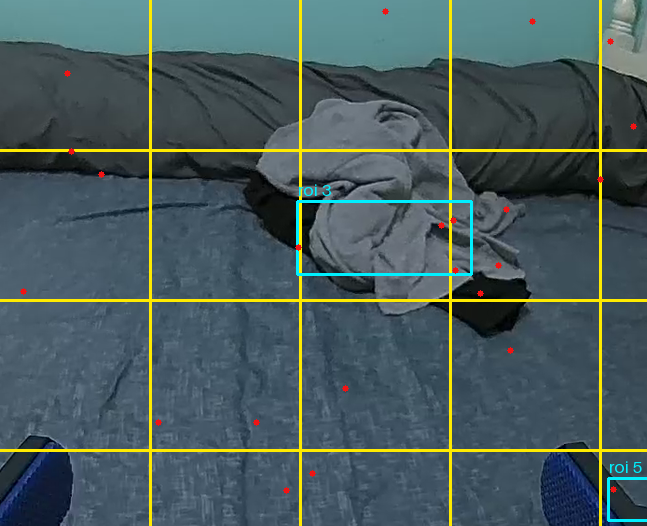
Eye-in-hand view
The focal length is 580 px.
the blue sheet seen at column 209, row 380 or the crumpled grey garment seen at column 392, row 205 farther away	The crumpled grey garment
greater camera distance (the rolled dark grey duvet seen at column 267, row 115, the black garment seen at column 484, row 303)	The rolled dark grey duvet
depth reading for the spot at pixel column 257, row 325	74.8 centimeters
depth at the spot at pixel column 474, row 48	133.1 centimeters
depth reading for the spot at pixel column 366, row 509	52.2 centimeters
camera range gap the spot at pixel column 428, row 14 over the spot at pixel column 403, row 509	75.1 centimeters
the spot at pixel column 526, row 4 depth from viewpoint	128.3 centimeters
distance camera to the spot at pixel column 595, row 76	116.8 centimeters
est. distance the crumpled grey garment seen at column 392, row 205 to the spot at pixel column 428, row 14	64.0 centimeters
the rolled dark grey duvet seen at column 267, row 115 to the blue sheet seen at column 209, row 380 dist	62.2 centimeters
